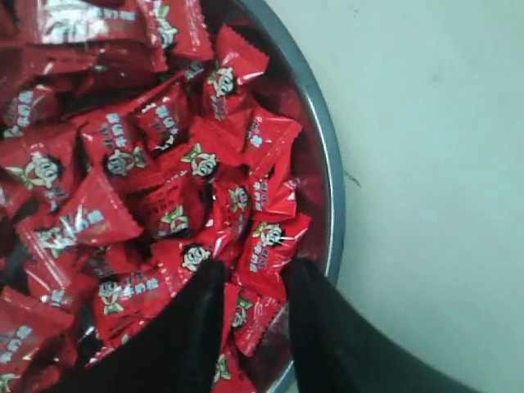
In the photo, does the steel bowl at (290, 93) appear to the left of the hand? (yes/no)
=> No.
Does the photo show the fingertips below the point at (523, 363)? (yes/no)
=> No.
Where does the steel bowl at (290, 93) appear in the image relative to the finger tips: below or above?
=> The steel bowl at (290, 93) appears above the finger tips in the image.
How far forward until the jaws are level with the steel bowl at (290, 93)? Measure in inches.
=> Estimated 2.7 inches.
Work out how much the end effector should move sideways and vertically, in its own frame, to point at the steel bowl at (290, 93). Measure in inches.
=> The gripper should go 0.5 inches to the right and 1.8 inches up.
